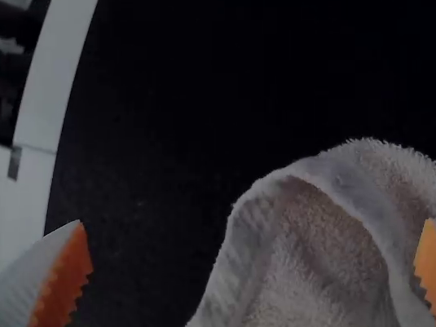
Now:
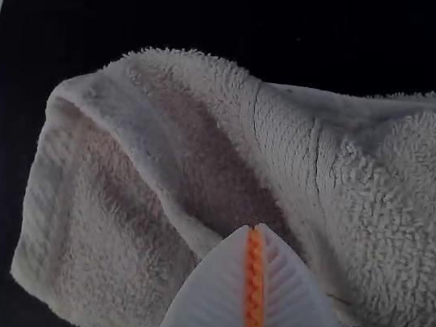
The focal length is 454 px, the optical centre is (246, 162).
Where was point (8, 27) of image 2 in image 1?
[105, 45]
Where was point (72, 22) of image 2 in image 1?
[201, 61]
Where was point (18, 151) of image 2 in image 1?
[119, 180]
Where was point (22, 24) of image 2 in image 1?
[126, 46]
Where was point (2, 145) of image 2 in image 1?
[94, 169]
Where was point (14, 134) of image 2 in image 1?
[114, 162]
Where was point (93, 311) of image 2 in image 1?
out of view
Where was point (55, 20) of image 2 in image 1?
[175, 53]
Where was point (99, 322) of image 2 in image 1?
out of view
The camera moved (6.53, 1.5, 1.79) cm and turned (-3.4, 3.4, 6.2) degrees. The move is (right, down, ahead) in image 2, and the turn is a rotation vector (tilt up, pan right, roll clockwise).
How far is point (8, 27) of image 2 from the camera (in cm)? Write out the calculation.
Same point in image 1: (105, 45)
Lens distortion: too large to triangulate
Depth ≈ 37.0 cm
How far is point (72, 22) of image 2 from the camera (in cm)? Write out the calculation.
Same point in image 1: (201, 61)
Lens distortion: too large to triangulate
Depth ≈ 28.5 cm
